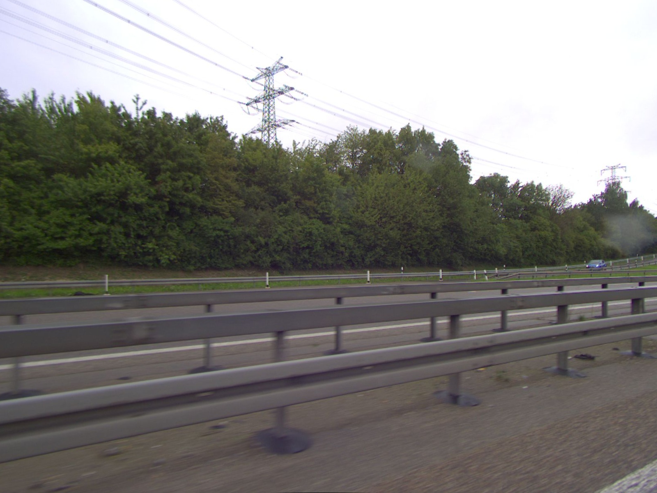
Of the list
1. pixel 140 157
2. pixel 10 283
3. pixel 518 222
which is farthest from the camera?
pixel 518 222

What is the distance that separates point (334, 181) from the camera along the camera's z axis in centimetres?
4166

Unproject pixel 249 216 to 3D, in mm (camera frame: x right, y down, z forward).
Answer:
(-6652, -2399, 33889)

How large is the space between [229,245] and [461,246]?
32413 millimetres

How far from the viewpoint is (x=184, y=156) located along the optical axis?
3078cm

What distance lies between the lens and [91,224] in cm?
2560

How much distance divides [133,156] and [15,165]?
6.87 metres

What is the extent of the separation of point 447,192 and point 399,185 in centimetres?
679

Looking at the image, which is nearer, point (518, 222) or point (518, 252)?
point (518, 252)

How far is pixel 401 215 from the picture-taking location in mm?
45835

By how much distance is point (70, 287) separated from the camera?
23.8 m

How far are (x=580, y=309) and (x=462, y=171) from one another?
40.0m

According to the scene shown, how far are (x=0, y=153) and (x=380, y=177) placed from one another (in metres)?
31.6

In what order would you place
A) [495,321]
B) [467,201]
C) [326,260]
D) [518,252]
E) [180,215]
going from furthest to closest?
[518,252] > [467,201] > [326,260] > [180,215] > [495,321]

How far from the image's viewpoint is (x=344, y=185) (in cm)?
4131

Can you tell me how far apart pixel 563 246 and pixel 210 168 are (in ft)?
209

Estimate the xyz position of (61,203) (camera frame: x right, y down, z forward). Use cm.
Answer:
(-1762, -273, 2655)

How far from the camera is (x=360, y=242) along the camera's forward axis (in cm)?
4118

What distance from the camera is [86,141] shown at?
25.3 metres

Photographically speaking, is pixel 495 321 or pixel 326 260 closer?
pixel 495 321

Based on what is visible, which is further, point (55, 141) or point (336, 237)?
point (336, 237)

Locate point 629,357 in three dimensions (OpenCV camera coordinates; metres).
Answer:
(4.39, 1.55, 5.93)

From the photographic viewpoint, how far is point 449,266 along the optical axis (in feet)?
168
